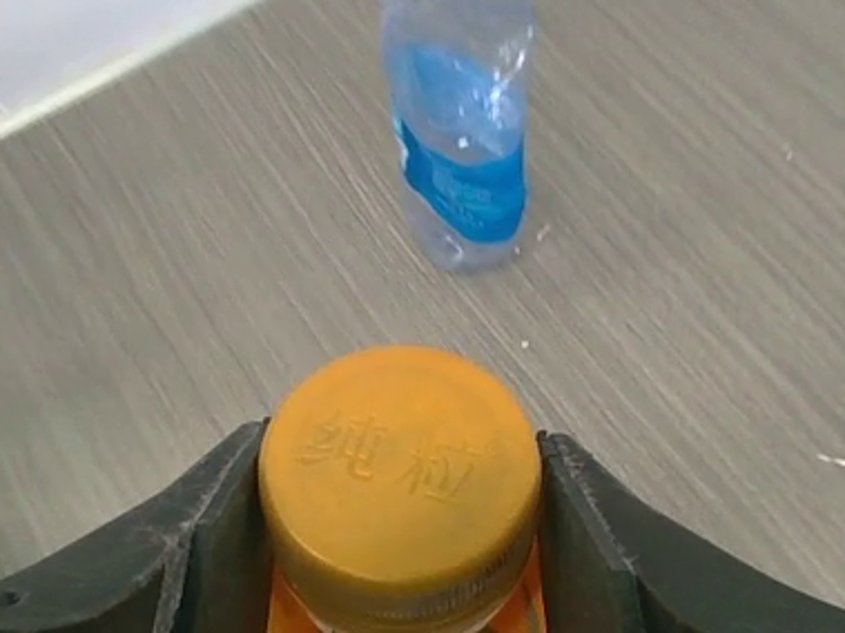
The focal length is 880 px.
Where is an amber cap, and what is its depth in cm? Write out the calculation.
Location: (402, 464)
Endpoints: (261, 495), (538, 495)
Size in the image = 538 - 261 = 277 px
Actual size: about 3.6 cm
Depth = focal length * actual size / size in the image = 880 * 3.6 / 277 = 11.4 cm
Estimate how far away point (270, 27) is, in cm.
54.6
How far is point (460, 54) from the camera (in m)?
0.330
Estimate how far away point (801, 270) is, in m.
0.449
